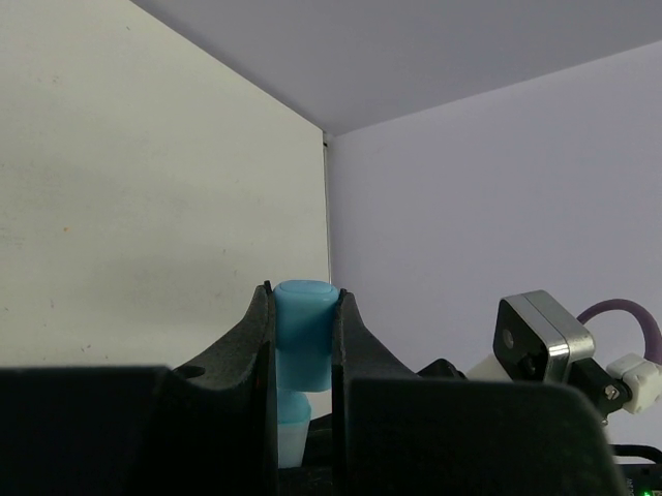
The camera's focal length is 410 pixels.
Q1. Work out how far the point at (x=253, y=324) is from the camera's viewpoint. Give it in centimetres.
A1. 10.5 cm

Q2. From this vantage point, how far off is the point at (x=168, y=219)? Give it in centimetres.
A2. 50.5 cm

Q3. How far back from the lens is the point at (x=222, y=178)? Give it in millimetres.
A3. 597 mm

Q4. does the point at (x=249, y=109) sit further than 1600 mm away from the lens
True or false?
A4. false

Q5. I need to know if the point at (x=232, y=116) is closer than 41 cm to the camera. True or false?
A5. false

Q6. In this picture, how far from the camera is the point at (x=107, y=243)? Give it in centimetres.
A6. 43.5 cm

